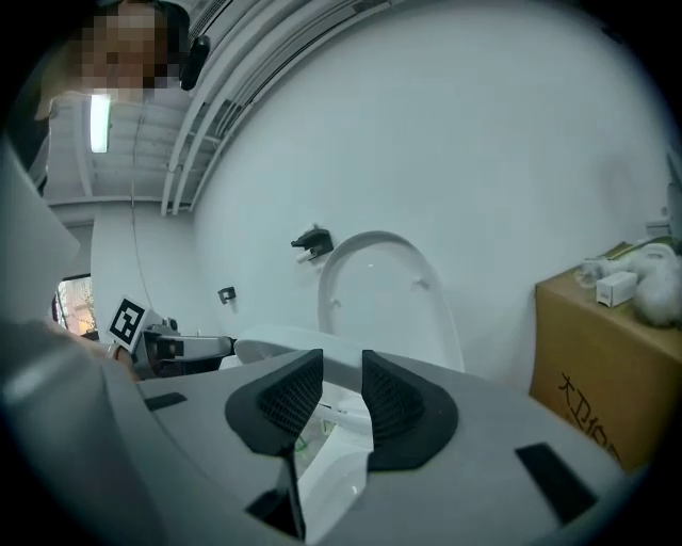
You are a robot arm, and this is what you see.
How far is the spot at pixel (232, 166) from where the picture was taken? In millimetres, please.
Approximately 1157 millimetres

How far off is the spot at pixel (232, 166) from the spot at pixel (360, 275)? In millimetres, please.
Approximately 1596 millimetres

how far the spot at pixel (304, 369) from the spot at pixel (400, 129)
In millimetres, please.
Approximately 817 millimetres

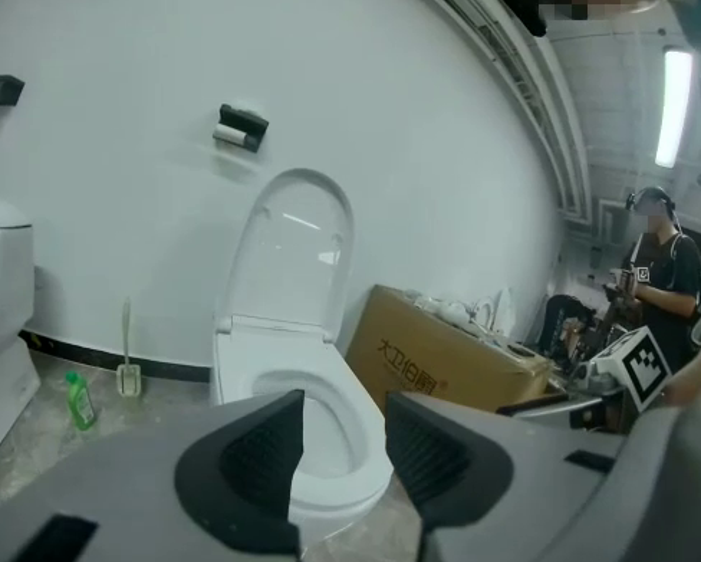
How far is the bowl seen at (282, 371) from where the picture was taken? In millimetres, please.
Approximately 524 millimetres

How far off is the spot at pixel (542, 262) from the bowl seen at (282, 371)? In millimetres, please.
Approximately 3751 millimetres

how far the spot at pixel (533, 201) from the spot at pixel (339, 384)
In millimetres, please.
Approximately 2787 millimetres

